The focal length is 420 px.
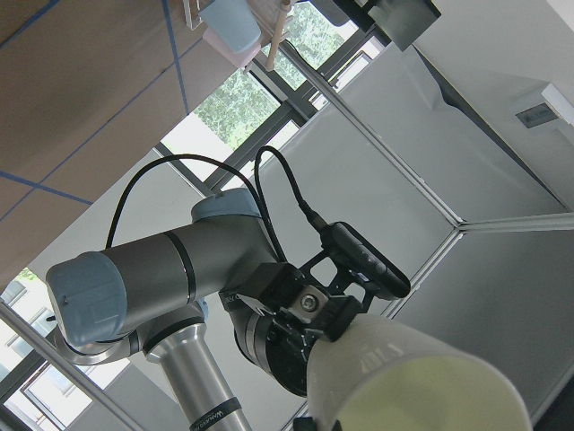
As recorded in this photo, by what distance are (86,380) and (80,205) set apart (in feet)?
1.59

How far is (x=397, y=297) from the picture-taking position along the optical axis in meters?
0.37

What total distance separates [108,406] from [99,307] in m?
0.97

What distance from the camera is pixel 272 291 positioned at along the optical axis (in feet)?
0.76

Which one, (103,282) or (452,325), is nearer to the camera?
(103,282)

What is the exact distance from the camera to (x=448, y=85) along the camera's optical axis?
9.683 feet

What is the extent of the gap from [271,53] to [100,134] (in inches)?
16.31

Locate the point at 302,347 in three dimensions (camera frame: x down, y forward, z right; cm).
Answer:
(9.5, 30.6, 1.1)

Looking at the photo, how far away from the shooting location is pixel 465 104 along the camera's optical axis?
9.697 ft

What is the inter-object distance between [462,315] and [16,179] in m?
2.72

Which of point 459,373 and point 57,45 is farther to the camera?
point 57,45

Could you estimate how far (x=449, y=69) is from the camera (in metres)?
2.83

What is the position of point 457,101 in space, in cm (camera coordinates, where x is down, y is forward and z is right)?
(-82.0, 295.0, 120.4)

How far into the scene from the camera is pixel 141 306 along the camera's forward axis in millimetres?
377

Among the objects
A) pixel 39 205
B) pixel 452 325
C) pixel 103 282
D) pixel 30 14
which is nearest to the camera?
pixel 103 282

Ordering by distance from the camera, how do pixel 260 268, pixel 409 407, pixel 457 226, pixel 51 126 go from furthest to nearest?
1. pixel 457 226
2. pixel 51 126
3. pixel 260 268
4. pixel 409 407

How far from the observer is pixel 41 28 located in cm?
52.1

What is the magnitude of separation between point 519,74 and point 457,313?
1532mm

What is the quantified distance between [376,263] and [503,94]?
8.992 feet

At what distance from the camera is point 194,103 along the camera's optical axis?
50.54 inches

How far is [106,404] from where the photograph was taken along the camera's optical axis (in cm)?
115.1

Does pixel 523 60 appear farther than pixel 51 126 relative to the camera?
Yes

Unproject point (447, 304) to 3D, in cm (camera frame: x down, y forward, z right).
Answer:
(57.9, 278.3, 106.4)
